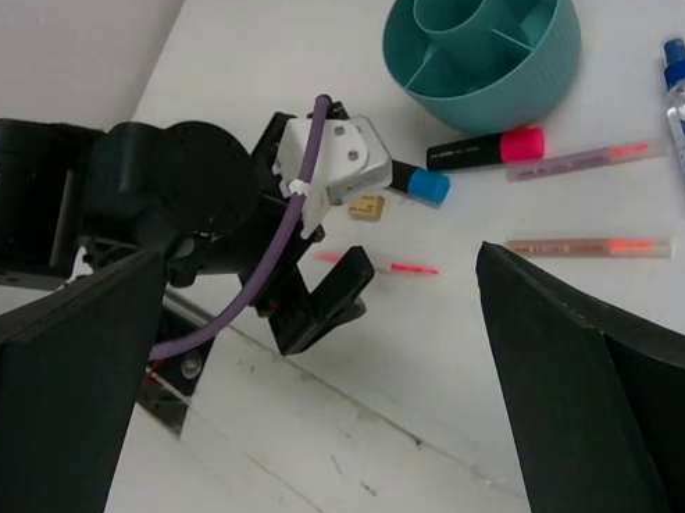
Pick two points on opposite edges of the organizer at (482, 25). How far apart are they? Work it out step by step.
Physical span ≈ 14.6 cm
Edge pixels: (392, 73), (572, 1)
Span in pixels = sqrt((572 - 392)^2 + (73 - 1)^2) = 194 px
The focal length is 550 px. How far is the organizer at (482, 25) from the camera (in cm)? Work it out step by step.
Depth = focal length * physical span / span in pixels = 550 * 14.6 / 194 = 41.4 cm
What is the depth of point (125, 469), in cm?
62.3
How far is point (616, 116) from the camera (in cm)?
42.6
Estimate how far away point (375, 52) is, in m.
0.603
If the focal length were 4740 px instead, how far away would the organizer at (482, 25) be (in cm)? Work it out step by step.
Depth = focal length * physical span / span in pixels = 4740 * 14.6 / 194 = 356.7 cm
